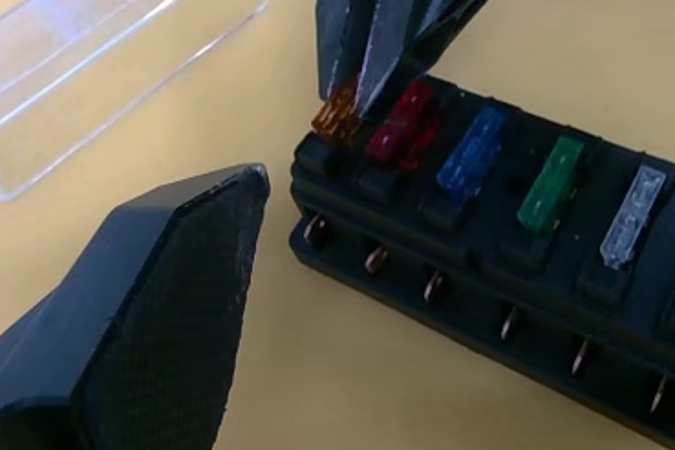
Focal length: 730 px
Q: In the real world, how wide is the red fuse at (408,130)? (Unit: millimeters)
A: 11 mm.
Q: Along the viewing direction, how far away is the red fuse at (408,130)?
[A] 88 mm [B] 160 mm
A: B
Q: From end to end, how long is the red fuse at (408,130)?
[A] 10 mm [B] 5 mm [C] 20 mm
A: C
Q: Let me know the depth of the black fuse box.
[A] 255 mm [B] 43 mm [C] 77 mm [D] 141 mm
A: D
